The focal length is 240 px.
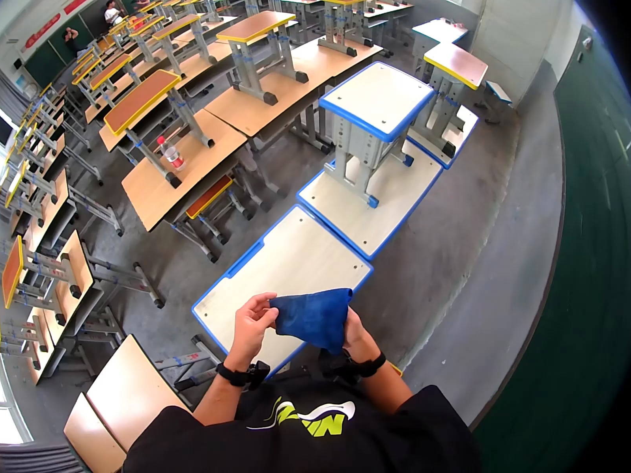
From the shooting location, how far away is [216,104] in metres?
1.15

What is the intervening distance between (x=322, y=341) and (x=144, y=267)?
5.996 feet

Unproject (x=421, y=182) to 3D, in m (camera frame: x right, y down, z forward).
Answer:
(0.468, -0.230, 0.973)

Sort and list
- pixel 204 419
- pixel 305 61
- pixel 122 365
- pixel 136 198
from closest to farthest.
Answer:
pixel 204 419 < pixel 122 365 < pixel 136 198 < pixel 305 61

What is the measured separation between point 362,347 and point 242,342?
0.23 metres

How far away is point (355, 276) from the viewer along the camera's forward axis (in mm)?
835

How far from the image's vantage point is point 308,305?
1.419 feet

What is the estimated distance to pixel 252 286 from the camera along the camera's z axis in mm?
815

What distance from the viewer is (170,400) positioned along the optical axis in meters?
0.67

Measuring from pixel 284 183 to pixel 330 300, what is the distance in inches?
56.87

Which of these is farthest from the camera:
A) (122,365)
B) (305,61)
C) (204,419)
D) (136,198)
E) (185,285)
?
(185,285)

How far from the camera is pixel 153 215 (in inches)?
37.03

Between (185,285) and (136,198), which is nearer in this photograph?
(136,198)

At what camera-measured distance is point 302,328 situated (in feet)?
1.37

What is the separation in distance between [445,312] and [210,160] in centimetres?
170.8

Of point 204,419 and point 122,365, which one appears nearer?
point 204,419

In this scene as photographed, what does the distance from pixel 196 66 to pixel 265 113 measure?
0.86 metres

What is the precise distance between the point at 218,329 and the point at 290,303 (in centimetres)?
49.5

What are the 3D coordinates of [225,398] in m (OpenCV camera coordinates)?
(-0.167, 0.323, 0.375)

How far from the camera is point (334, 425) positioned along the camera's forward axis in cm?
26.9

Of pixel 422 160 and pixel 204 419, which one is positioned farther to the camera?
pixel 422 160

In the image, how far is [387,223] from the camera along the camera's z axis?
0.91 m

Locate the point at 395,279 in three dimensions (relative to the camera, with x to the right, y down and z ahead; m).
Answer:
(0.562, 0.295, 1.605)
